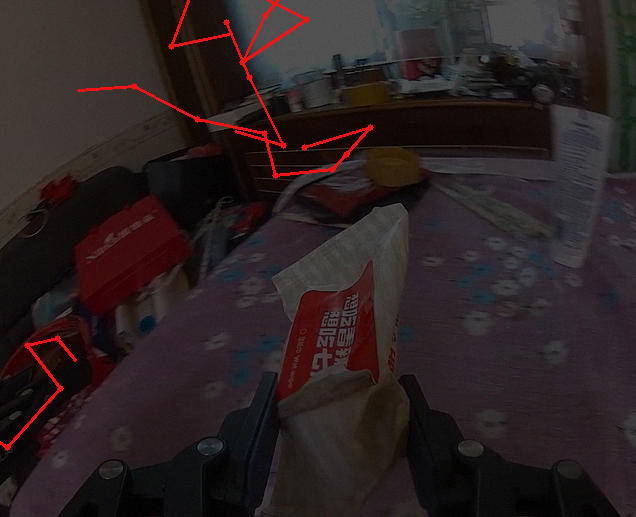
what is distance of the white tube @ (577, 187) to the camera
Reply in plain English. It's roughly 24 cm from the lens.
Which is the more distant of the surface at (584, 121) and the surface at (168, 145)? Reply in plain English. Looks like the surface at (168, 145).
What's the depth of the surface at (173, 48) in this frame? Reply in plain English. Around 118 cm.
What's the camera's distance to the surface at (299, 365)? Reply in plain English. Depth: 11 cm.
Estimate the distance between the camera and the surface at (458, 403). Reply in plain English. The depth is 20 cm.
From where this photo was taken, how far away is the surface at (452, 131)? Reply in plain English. Roughly 71 cm from the viewpoint.
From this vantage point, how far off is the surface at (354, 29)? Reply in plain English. 94 cm, roughly.
